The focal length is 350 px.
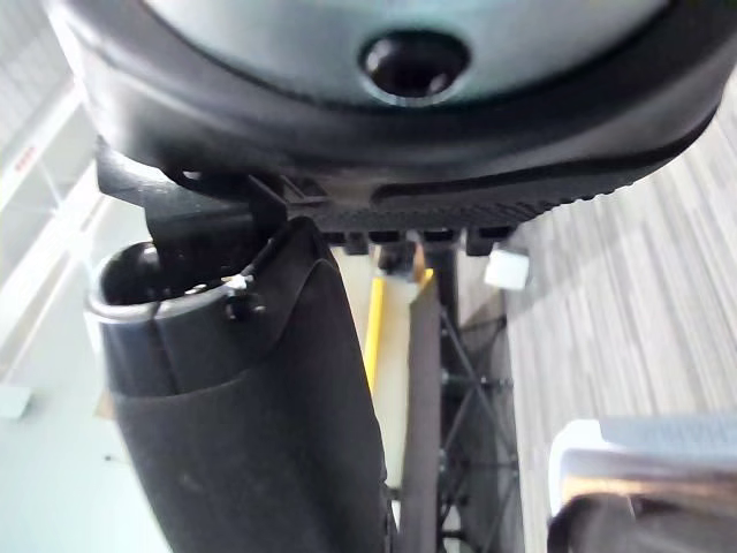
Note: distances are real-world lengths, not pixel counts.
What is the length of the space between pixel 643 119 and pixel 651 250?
1.036 metres

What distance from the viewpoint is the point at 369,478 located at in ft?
0.237

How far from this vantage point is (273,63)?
0.149 feet

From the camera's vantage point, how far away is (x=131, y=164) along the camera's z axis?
2.47 inches

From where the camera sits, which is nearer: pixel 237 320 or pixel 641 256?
pixel 237 320

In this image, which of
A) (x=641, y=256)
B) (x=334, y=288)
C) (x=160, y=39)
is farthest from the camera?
(x=641, y=256)

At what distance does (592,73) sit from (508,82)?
0.037 feet

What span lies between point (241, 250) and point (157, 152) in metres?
0.020

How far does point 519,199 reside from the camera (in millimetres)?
70

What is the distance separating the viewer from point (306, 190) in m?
0.065

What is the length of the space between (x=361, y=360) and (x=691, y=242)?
0.999m

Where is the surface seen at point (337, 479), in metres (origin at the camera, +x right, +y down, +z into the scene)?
(-0.007, 0.036, 0.064)

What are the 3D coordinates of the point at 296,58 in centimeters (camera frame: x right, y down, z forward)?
(-1.0, -2.9, 4.5)

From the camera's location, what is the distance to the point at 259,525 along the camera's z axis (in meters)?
0.058

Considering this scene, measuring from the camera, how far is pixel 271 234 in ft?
0.202

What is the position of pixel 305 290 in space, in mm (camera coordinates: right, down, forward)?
(-12, 2, 62)

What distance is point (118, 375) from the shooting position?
0.164ft

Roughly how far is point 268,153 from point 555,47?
42 mm

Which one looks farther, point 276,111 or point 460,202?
point 460,202

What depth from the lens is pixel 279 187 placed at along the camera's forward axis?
0.209 feet

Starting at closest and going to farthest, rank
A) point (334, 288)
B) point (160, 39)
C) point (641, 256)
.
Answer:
point (160, 39) → point (334, 288) → point (641, 256)

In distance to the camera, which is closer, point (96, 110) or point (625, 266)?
point (96, 110)
